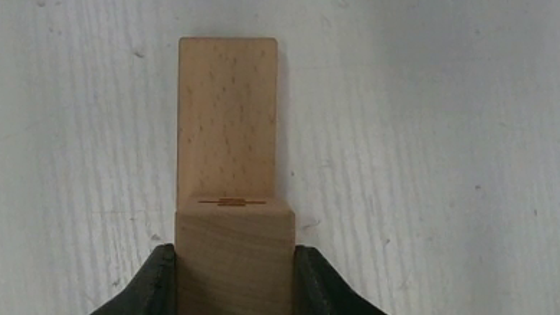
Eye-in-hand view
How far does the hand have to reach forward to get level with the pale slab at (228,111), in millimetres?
About 42 mm
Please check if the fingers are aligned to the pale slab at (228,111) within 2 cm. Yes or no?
Yes
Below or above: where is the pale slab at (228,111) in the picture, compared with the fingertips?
Above
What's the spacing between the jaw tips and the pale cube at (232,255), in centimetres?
About 0.9 cm
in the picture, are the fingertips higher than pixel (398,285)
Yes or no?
Yes
